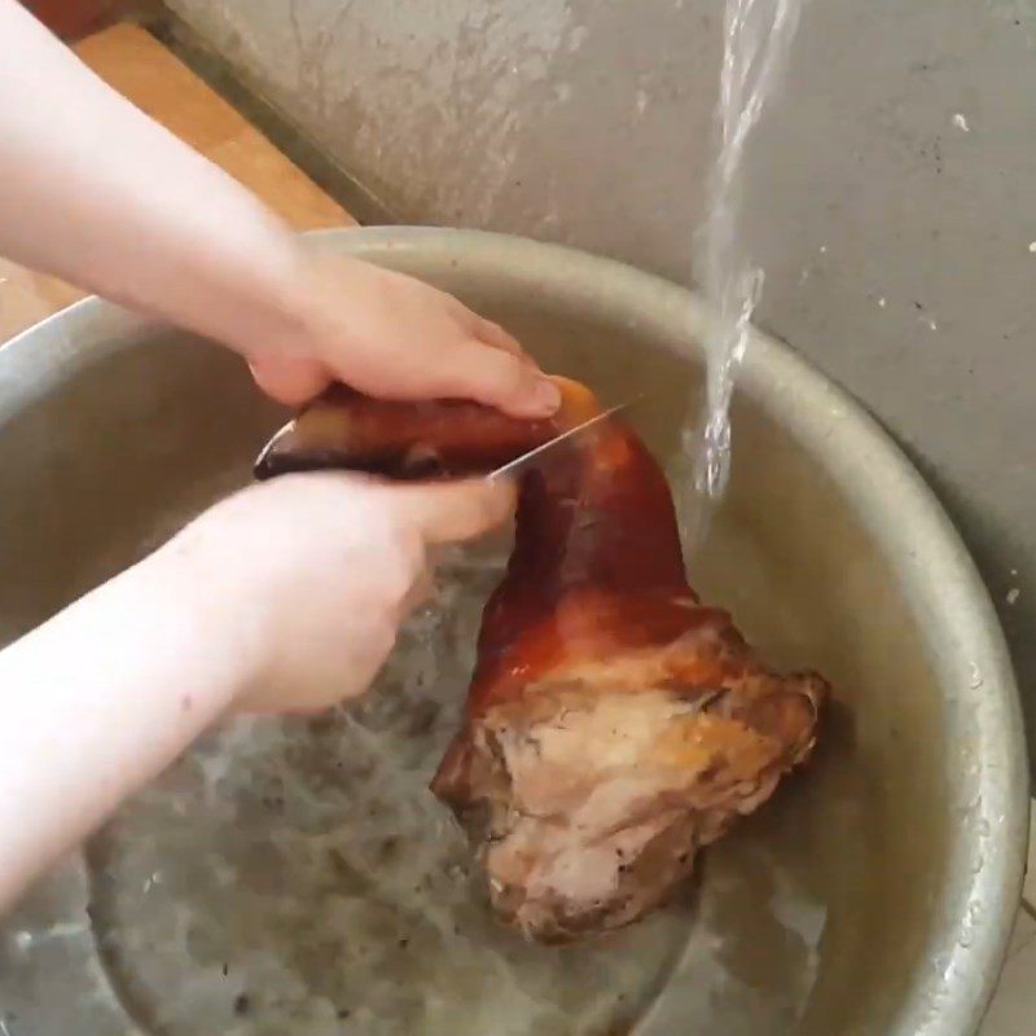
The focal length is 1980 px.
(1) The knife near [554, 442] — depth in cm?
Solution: around 103 centimeters
